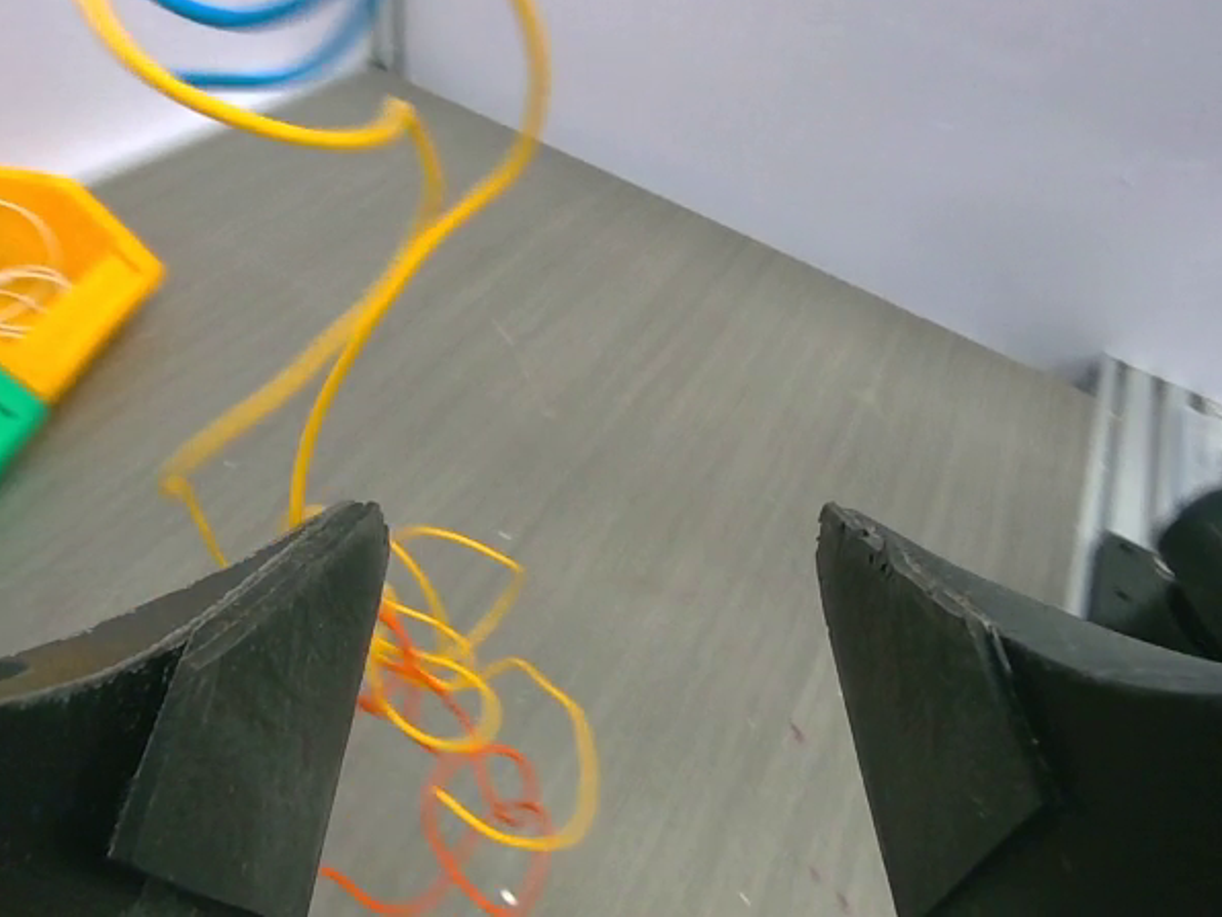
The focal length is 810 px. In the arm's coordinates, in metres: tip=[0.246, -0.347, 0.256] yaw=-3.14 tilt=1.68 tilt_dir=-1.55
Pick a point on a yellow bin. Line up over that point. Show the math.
Yellow bin: at (109, 269)
Going straight down, the gripper lands at: (515, 909)
Gap right in the picture ≈ -0.259 m
Gap up in the picture ≈ 0.296 m
Picture right, in the arm's axes = (cos(yaw), sin(yaw)) = (cos(-3.14), sin(-3.14)) = (-1.000, -0.002)
Picture up, in the arm's axes = (-sin(yaw), cos(yaw)) = (0.002, -1.000)
Move = gap right × picture right + gap up × picture up = -0.259 × (-1.000, -0.002) + 0.296 × (0.002, -1.000) = (0.260, -0.295) m
Target = tip + move = (0.246, -0.347) + (0.260, -0.295) = (0.506, -0.642) m
Distance to move = √(0.260² + (-0.295)²) = 0.393 m
Already lined up (within 0.02 m)? 0.393 ≥ 0.02, so no
